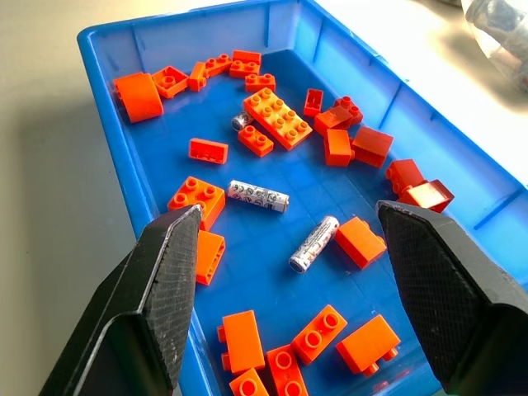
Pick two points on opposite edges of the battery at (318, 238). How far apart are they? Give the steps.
Actual size ~ 4.5 cm
Opposite edges: (293, 269), (335, 219)
Size in pixels = sqrt((335 - 293)**2 + (269 - 219)**2) = 65 px
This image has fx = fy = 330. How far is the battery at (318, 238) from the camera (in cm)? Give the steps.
Depth = focal length * actual size / size in pixels = 330 * 4.5 / 65 = 22.8 cm
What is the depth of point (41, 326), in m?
0.188
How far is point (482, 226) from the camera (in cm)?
22.2
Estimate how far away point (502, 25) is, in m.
0.363
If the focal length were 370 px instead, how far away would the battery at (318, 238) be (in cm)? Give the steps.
Depth = focal length * actual size / size in pixels = 370 * 4.5 / 65 = 25.6 cm
